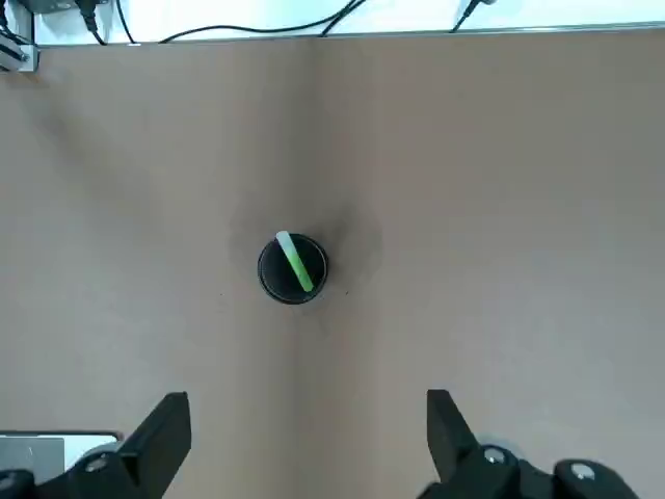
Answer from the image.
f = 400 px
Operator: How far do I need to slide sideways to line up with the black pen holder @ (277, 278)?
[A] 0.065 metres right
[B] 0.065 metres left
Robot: B
